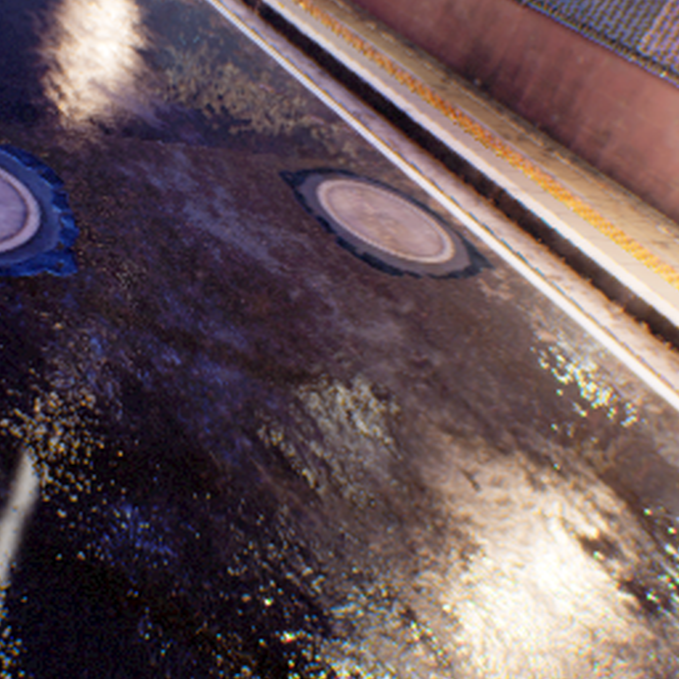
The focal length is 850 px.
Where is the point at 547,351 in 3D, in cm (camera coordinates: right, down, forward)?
(123, 3, 563)

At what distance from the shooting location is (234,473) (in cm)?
345

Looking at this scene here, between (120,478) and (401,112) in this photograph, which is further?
(401,112)

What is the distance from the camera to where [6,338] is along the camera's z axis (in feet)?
11.2

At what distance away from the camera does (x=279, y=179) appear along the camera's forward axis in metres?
6.01

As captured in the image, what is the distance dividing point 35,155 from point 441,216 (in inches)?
129

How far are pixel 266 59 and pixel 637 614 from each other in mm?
6176

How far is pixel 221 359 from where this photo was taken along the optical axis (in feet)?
13.1

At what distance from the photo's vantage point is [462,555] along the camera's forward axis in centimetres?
372

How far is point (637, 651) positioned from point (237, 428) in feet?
5.80

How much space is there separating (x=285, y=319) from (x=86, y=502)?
181cm

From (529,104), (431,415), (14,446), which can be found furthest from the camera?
(529,104)

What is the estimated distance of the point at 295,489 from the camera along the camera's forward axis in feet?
11.6

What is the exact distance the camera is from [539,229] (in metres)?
7.06

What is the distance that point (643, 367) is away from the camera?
6.07 meters

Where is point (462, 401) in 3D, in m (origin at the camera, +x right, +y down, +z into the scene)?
(0.60, 0.29, 4.69)

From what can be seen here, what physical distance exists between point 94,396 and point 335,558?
112 cm

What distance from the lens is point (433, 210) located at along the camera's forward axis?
22.3 feet

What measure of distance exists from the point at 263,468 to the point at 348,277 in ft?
6.43

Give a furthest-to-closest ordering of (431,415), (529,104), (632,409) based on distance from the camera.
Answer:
(529,104)
(632,409)
(431,415)

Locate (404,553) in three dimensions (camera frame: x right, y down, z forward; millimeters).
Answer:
(218, 811, 3566)

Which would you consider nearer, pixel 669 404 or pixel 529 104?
pixel 669 404

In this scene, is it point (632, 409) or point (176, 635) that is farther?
point (632, 409)
